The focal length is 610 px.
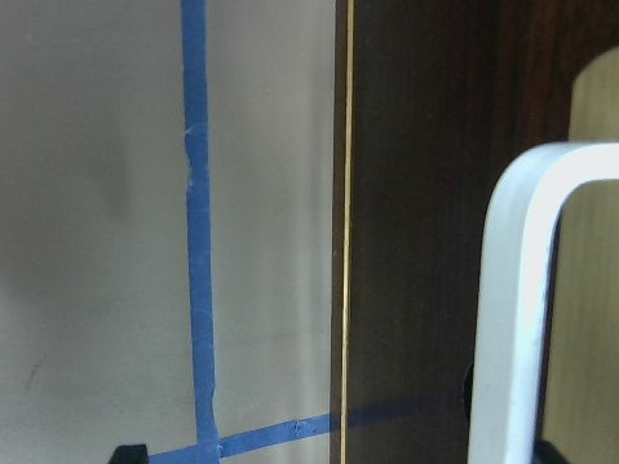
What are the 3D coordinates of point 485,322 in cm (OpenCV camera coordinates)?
(4.1, 2.1, 14.3)

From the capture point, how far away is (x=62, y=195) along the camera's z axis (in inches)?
9.61

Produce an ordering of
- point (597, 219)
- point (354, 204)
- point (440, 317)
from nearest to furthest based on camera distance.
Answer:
point (597, 219)
point (440, 317)
point (354, 204)

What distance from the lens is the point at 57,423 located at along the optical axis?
262 mm

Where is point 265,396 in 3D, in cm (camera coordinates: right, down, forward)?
(-2.2, 8.3, 30.4)

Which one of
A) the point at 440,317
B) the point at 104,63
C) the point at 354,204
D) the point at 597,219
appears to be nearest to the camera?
the point at 597,219

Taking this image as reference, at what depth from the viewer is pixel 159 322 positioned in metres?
0.273

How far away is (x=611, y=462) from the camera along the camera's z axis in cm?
15.1

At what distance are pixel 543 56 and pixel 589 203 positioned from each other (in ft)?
0.146

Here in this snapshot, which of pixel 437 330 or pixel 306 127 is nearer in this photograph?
pixel 437 330

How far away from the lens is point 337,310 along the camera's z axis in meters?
0.300

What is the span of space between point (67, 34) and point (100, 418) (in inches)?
6.52

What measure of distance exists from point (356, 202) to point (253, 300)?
2.71 inches

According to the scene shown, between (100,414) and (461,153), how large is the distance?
0.193m

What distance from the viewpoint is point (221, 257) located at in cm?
27.9

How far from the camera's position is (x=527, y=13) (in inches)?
6.75

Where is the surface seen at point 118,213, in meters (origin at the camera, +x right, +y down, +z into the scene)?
(-0.081, -0.008, 0.255)

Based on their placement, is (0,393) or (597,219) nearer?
(597,219)

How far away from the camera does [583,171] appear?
0.139 m

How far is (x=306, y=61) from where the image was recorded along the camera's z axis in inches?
10.89

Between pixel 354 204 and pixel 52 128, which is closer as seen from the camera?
pixel 52 128

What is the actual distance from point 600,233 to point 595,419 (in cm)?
4.7

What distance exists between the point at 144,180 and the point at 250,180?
1.89 inches
